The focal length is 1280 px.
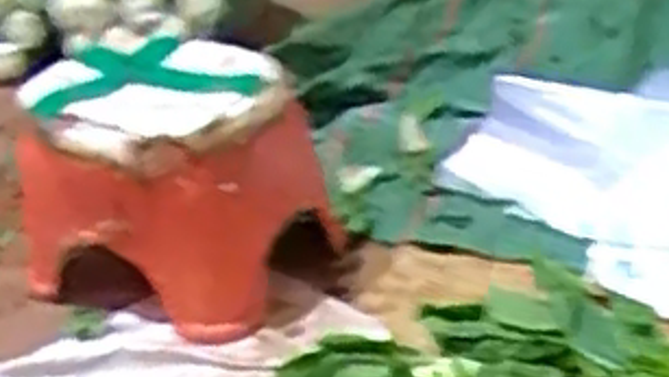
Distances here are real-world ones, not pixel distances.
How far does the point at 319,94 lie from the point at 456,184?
299 mm

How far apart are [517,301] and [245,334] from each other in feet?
0.998

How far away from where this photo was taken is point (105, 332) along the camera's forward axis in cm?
142.1

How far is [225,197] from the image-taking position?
132.4cm

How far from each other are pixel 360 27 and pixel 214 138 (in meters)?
0.827

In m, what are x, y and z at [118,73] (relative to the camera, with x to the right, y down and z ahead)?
(-0.239, -0.128, 1.463)

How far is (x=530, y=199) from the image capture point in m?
1.522

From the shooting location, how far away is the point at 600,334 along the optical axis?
113.5 cm

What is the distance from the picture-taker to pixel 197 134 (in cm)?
129.7

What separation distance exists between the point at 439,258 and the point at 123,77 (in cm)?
40.6

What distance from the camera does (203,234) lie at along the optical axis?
1.341 meters

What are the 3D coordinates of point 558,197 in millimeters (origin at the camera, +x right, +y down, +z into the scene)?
(269, 10, 1525)

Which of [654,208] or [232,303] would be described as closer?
[232,303]

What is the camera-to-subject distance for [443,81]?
183.0 centimetres

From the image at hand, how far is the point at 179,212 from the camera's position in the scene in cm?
135.4

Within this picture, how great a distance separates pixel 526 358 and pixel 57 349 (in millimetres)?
536

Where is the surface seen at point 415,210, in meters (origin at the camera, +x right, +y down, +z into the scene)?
(0.100, 0.027, 1.582)

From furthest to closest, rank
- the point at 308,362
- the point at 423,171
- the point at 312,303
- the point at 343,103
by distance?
the point at 343,103 → the point at 423,171 → the point at 312,303 → the point at 308,362

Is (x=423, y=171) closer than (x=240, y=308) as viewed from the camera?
No

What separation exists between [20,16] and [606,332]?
1.193 m

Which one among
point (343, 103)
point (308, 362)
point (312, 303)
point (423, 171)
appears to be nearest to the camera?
point (308, 362)

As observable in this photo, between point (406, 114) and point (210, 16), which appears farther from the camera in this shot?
point (210, 16)

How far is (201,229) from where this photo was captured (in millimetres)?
1343
